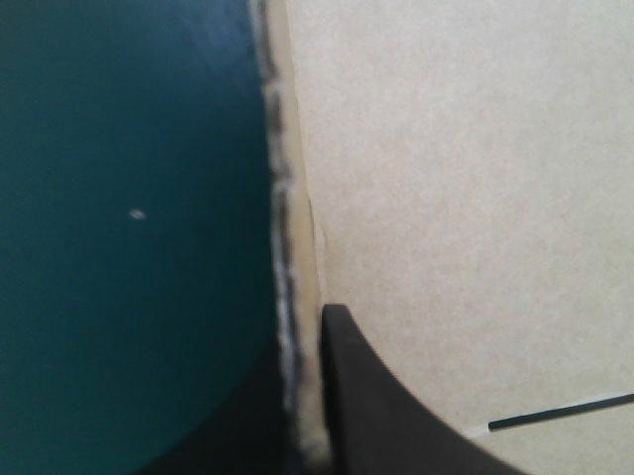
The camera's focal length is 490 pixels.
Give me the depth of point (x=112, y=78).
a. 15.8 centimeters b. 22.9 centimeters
a.
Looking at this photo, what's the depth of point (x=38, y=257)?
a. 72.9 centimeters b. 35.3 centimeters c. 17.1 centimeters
c.
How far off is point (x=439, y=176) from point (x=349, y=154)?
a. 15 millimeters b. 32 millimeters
b.
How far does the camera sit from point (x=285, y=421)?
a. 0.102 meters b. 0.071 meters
b.
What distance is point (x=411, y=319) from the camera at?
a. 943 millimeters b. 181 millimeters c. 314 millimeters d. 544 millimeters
b.
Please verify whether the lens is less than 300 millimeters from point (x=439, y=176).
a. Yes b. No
a.
